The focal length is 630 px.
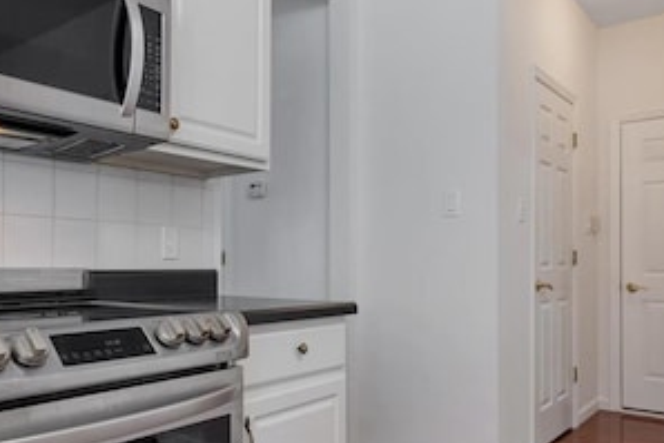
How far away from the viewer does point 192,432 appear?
1.29 m

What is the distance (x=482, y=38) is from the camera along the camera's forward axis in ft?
9.41

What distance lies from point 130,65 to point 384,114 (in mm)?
1830

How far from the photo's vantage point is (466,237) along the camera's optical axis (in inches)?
112

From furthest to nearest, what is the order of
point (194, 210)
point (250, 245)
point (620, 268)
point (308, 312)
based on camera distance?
point (620, 268)
point (250, 245)
point (194, 210)
point (308, 312)

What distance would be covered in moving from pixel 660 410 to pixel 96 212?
4.03 metres

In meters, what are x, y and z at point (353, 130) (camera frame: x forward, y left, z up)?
(3.19, -0.08, 0.44)

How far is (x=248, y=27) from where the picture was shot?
1.98 metres

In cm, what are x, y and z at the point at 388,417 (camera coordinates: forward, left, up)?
(303, -25, -94)

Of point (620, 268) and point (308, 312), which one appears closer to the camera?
point (308, 312)

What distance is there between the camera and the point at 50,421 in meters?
0.98

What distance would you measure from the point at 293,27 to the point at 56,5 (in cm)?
219

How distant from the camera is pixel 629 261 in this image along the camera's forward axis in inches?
183

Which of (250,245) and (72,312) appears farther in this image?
(250,245)

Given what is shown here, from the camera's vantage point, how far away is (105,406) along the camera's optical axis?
1077 mm

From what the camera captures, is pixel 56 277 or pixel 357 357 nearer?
pixel 56 277

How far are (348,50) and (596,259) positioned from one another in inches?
97.8

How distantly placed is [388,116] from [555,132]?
1234mm

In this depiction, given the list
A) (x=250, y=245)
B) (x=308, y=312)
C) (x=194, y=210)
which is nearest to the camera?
(x=308, y=312)

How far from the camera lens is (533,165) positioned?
3440 millimetres

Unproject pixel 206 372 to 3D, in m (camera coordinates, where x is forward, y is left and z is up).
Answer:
(1.32, 0.28, -0.33)

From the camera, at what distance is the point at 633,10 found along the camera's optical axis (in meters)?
4.47

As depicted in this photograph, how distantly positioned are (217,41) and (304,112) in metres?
1.52
